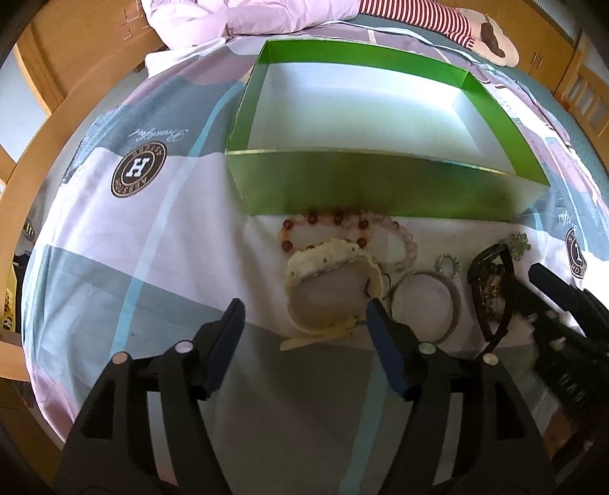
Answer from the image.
d(the open green box seen at [381, 187], point [439, 272]) = 0.08 m
depth at point [348, 343] = 0.14 m
sensor-to-cream watch seen at [331, 286] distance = 0.16 m
less depth (point [307, 444] vs point [200, 255]) = Point [307, 444]
